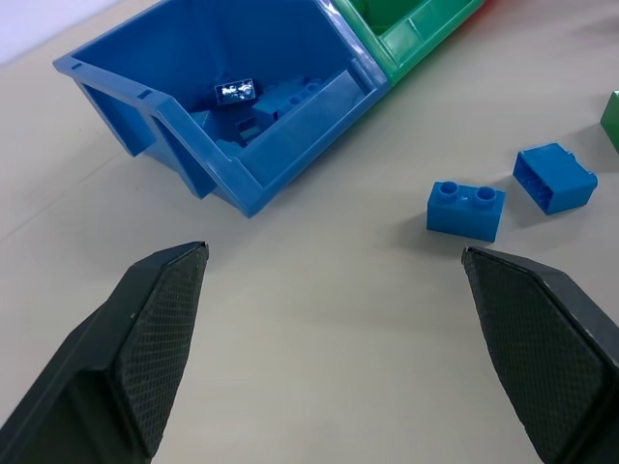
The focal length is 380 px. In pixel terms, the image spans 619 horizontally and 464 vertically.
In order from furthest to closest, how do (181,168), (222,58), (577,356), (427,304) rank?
1. (222,58)
2. (181,168)
3. (427,304)
4. (577,356)

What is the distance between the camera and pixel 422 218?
0.19m

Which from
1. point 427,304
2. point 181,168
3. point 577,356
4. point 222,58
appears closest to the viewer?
point 577,356

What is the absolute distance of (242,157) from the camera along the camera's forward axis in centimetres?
19.3

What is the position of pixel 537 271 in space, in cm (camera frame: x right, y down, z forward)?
(4.6, 0.8, 7.6)

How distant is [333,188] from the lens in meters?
0.21

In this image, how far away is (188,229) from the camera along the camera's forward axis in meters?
0.22

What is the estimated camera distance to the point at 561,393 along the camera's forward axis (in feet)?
0.21

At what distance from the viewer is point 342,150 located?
23.3cm

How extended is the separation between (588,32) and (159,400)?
336 mm

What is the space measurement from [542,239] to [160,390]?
0.543 ft

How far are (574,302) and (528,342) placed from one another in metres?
0.01

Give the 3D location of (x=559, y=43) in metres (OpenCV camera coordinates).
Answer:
(0.172, -0.131, 0.259)

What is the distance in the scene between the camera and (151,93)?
0.617ft

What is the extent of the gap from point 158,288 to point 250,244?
0.13 metres

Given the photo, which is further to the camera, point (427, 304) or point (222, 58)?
point (222, 58)

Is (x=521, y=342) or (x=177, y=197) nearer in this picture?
(x=521, y=342)

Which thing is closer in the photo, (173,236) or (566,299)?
(566,299)

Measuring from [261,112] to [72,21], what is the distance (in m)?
0.50

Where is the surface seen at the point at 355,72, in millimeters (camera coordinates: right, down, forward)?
(27, -95, 222)

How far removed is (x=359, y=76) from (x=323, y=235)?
0.10m

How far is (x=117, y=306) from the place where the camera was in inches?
2.57

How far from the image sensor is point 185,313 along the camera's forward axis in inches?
3.29
